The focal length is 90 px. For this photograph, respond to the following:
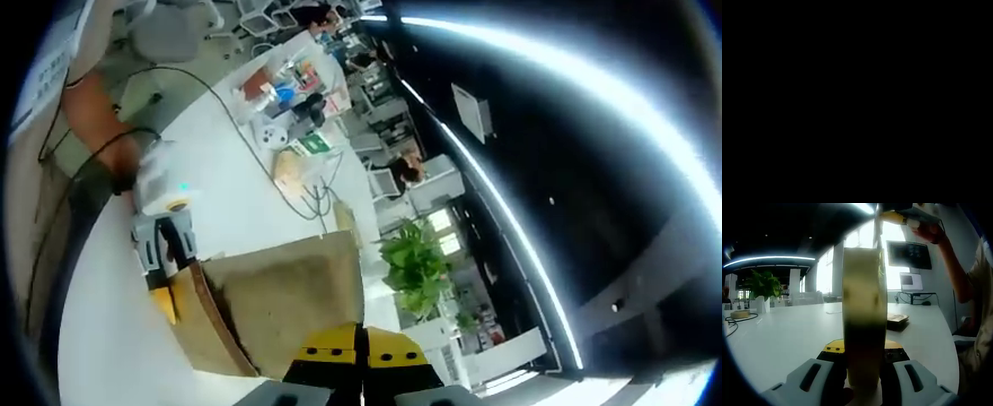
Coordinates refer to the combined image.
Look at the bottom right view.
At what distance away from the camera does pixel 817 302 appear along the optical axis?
1089 millimetres

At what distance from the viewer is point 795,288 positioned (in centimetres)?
399.2

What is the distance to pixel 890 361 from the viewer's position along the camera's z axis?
0.06 metres

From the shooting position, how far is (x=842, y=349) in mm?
82

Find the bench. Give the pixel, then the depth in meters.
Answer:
(785, 330), 0.223 meters

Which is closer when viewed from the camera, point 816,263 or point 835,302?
point 835,302

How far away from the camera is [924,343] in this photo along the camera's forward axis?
6.17 inches

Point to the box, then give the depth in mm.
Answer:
(864, 317), 69 mm

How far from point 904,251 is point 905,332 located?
108.4 cm

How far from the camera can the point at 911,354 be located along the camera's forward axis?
13.4 cm

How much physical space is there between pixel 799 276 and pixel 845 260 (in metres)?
5.59

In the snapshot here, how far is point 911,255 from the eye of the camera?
892 mm

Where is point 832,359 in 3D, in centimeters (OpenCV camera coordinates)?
(-2.5, 5.2, 6.5)

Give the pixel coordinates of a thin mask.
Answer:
[878,226]

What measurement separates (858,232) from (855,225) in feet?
1.08

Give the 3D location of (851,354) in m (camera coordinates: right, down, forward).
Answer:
(-0.008, 0.047, 0.071)

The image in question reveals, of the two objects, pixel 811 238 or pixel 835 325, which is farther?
pixel 811 238

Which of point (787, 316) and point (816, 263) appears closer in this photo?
point (787, 316)

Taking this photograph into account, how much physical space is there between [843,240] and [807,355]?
3.27 meters

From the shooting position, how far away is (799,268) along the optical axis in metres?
4.24
